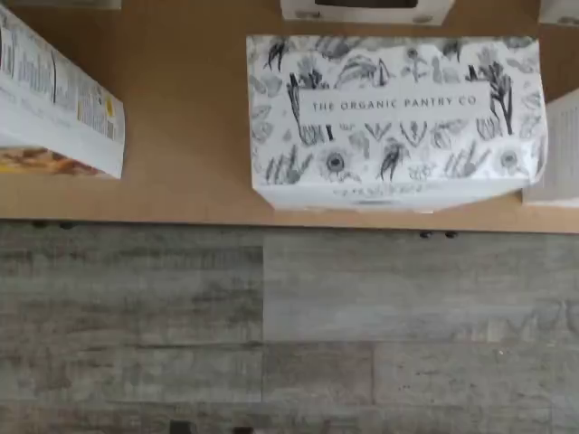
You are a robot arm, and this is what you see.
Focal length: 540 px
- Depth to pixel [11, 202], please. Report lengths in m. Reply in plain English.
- In camera coordinates, pixel [11, 202] has a depth of 0.413 m.
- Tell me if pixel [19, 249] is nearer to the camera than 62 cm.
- yes
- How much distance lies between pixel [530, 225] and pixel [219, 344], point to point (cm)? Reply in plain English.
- The Euclidean distance from pixel [530, 225] to pixel [219, 344] measures 27.2 cm.
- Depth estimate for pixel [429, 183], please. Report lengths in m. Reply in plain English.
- Seen from the camera, pixel [429, 183] lies at a depth of 0.234 m.
